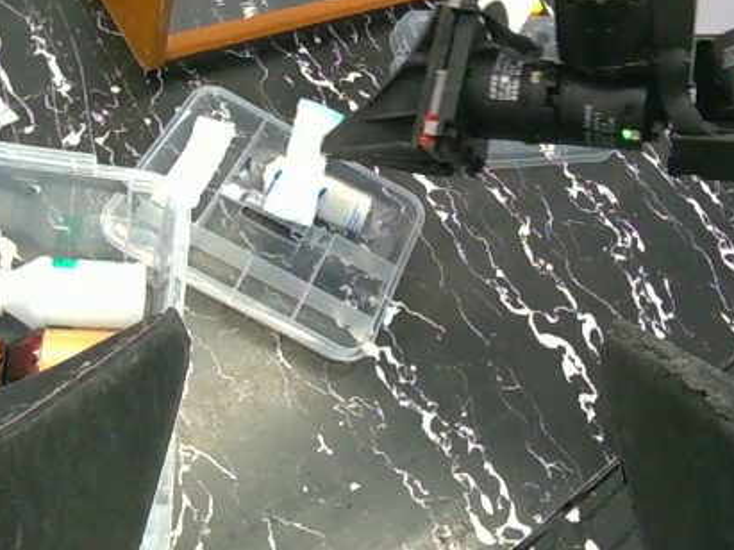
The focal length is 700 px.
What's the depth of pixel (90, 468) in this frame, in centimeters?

Close to 10.8 centimeters.

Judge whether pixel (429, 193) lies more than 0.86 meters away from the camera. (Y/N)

N.

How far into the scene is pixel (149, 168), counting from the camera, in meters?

Somewhere near 0.511 meters.

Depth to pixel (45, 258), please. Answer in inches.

About 17.0 inches.

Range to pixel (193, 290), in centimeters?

Maybe 49.8 centimeters.

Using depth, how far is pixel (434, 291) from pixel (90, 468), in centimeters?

Around 46.7 centimeters.

